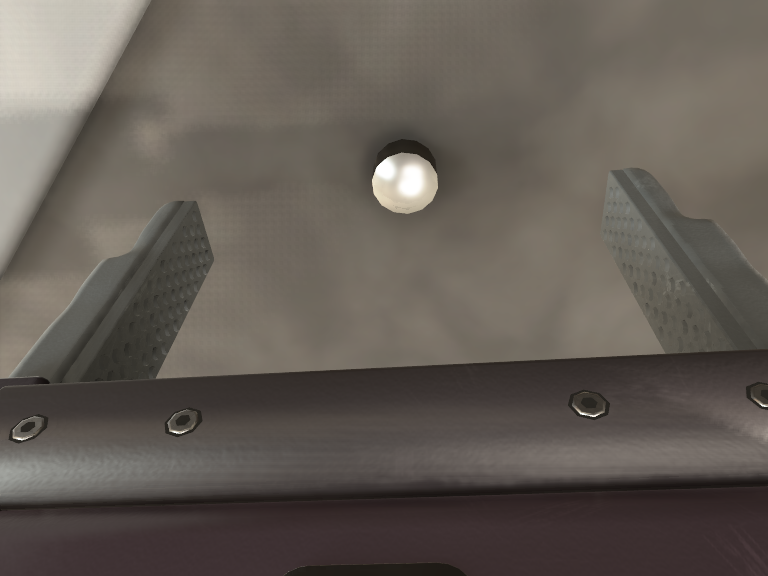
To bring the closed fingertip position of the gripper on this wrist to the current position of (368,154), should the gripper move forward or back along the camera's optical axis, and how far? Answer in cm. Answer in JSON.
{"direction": "forward", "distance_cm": 3.7}

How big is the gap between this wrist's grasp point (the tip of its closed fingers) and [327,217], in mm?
58

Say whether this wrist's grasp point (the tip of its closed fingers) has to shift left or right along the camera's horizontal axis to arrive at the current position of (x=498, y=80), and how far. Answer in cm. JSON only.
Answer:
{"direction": "right", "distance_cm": 3.2}

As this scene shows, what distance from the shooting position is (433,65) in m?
0.183

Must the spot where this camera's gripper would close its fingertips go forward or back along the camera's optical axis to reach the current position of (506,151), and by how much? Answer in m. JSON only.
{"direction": "forward", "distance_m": 0.035}

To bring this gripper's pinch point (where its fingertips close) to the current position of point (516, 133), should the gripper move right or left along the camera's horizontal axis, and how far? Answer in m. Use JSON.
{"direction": "right", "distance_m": 0.040}

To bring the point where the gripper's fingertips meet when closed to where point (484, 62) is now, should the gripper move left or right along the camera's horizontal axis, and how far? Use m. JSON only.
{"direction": "right", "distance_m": 0.027}

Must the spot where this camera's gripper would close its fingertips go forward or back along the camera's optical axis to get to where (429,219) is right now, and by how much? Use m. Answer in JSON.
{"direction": "forward", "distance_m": 0.051}

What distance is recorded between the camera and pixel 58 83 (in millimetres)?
175

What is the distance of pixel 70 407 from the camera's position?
0.256 feet

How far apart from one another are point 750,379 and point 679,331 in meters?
0.044

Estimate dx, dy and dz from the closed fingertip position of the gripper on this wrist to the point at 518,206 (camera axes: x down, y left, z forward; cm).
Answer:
(-1.0, -4.4, 4.7)

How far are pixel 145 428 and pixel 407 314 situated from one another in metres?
0.170

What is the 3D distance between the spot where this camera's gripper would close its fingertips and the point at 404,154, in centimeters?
3.3

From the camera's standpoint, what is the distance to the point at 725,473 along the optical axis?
0.200 ft

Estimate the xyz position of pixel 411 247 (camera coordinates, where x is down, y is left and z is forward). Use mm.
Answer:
(-15, -10, 221)

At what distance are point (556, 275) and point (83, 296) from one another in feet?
0.545

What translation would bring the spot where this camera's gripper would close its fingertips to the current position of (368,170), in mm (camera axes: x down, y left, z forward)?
(-21, 10, 41)

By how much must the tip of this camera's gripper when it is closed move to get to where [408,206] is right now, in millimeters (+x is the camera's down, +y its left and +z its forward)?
(-8, -4, 32)

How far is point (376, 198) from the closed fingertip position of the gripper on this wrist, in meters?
0.049
